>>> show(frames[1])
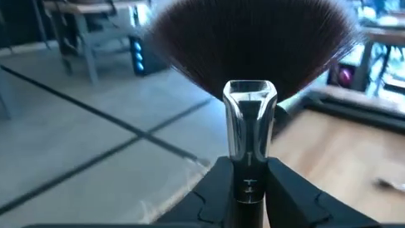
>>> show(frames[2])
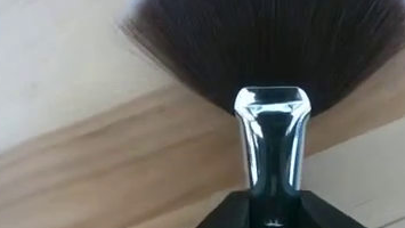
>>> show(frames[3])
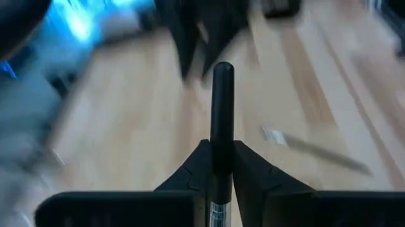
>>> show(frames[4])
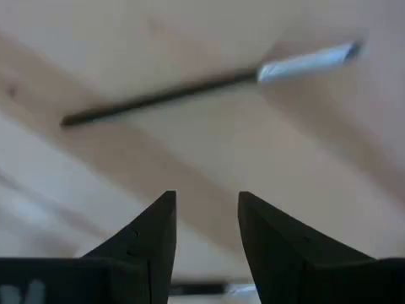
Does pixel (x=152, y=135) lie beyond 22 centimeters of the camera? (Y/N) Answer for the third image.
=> Y
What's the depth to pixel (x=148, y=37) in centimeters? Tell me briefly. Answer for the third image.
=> That's 58.8 centimeters.
